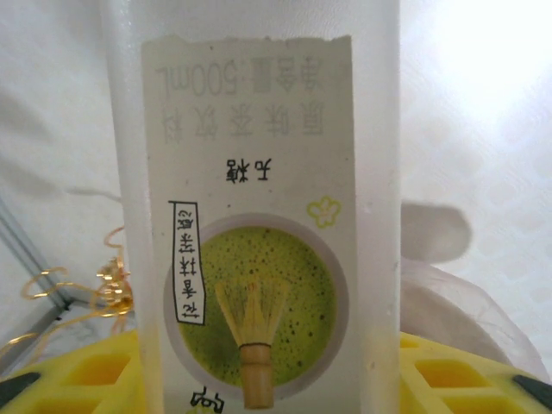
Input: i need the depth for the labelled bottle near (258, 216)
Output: Around 5.5 cm
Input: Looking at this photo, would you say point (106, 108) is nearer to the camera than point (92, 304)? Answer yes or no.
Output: Yes
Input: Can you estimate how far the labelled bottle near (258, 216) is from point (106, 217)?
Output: Around 60.7 cm
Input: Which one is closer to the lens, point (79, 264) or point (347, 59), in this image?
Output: Point (347, 59)
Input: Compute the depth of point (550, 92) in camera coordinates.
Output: Around 27.7 cm
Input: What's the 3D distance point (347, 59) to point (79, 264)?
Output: Around 81.9 cm
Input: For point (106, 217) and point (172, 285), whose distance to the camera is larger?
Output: Point (106, 217)
